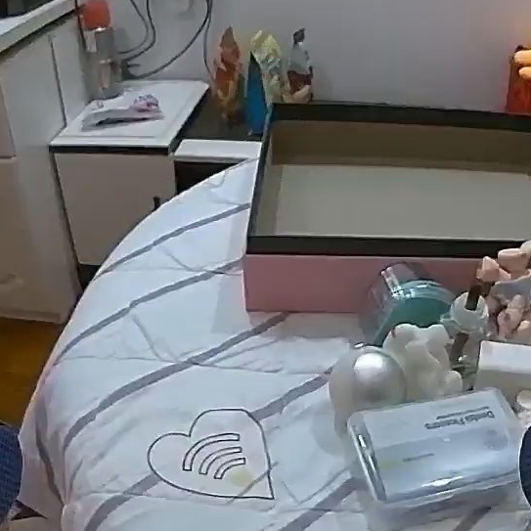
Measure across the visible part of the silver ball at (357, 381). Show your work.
Real span ~ 4.1 cm
Opposite edges: (330, 392), (401, 366)
Apparent span = sqrt((401 - 330)**2 + (392 - 366)**2) = 76 px
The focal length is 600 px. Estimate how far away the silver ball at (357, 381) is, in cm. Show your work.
Distance = focal length * real span / apparent span = 600 * 4.1 / 76 = 32.4 cm
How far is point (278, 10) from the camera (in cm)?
147.1
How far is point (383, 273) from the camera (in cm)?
37.3
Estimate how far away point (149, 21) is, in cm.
151.6
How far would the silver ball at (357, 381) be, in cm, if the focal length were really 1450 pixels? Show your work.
Distance = focal length * real span / apparent span = 1450 * 4.1 / 76 = 78.2 cm
